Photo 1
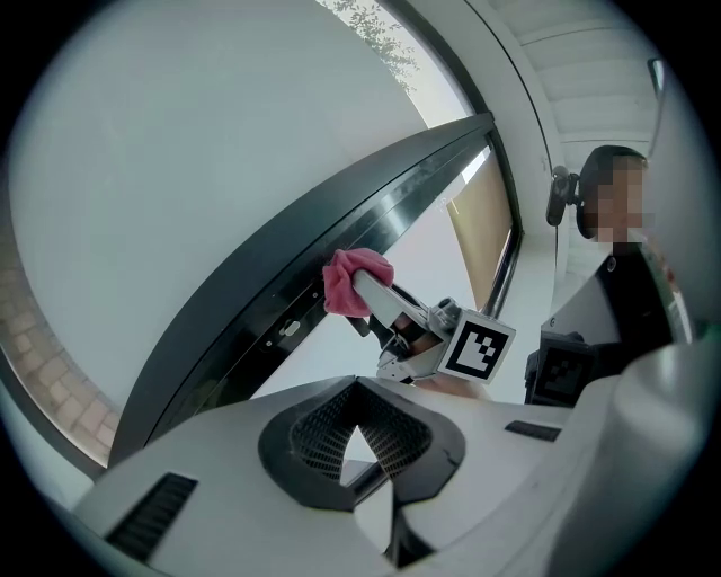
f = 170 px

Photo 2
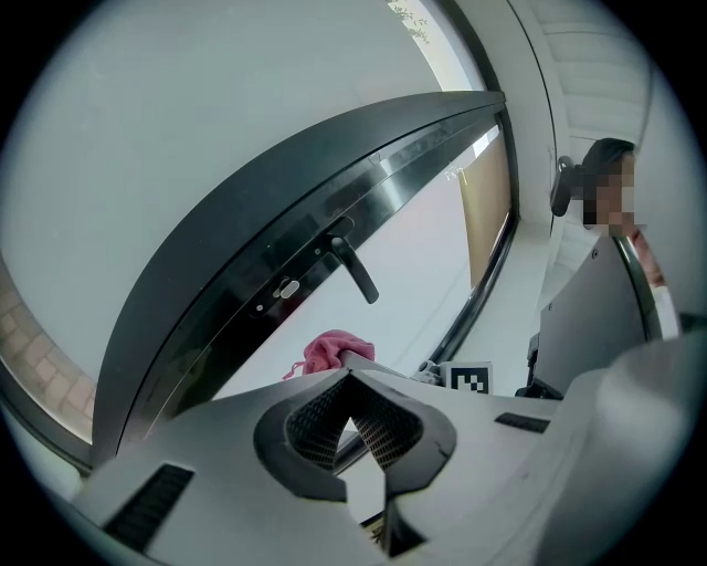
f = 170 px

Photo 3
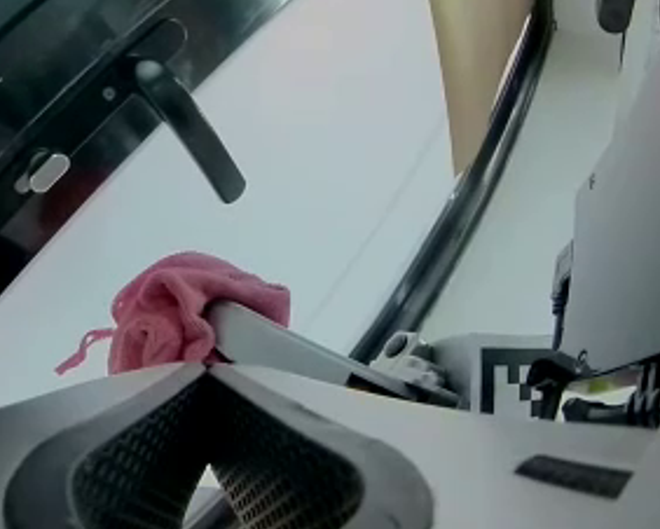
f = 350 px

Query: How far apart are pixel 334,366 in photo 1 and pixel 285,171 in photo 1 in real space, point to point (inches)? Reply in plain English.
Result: I'd say 15.3 inches.
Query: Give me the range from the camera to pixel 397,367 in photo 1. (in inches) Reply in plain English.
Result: That's 7.6 inches.
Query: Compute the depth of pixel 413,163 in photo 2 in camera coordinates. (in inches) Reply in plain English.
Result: 10.8 inches, roughly.
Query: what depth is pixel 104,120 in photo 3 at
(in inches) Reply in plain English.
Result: About 7.4 inches from the camera.
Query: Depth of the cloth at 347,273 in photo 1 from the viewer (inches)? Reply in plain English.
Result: 8.5 inches, roughly.
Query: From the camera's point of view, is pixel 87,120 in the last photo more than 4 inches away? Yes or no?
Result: yes
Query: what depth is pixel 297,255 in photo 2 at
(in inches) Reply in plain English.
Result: Roughly 8.6 inches.
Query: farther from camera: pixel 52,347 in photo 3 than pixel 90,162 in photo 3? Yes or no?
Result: yes
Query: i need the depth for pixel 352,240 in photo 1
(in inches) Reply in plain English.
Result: 11.3 inches, roughly.
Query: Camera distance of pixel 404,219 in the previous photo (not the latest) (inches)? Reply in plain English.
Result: That's 14.1 inches.
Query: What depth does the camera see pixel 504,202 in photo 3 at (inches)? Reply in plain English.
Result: 36.4 inches from the camera.
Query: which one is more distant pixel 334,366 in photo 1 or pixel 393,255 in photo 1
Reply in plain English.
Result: Pixel 393,255 in photo 1 is deeper.
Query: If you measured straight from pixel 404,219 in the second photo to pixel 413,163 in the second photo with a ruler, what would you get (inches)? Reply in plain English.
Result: Somewhere around 4.8 inches.
